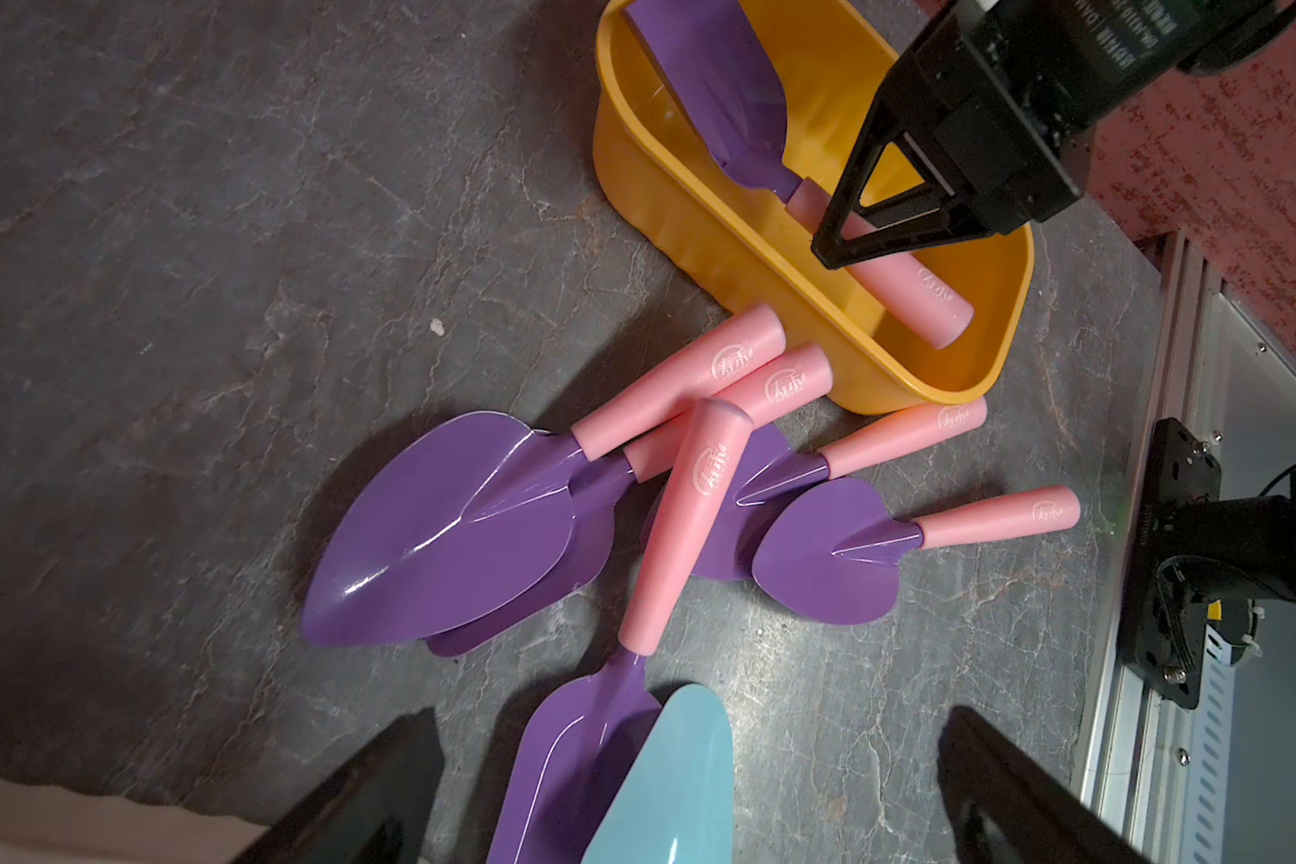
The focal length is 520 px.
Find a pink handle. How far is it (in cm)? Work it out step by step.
Position in the image: (744, 342)
Edges: (578, 442), (779, 322)
Apparent size = √((779 − 578)² + (442 − 322)²) = 234 px
Physical size ≈ 10.1 cm
Depth = focal length × physical size ÷ apparent size = 520 × 10.1 ÷ 234 = 22.4 cm
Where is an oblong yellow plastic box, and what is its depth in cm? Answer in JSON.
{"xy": [723, 230], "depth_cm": 22.8}
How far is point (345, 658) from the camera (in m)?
0.193
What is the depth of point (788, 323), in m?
0.254
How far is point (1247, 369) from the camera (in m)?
0.496
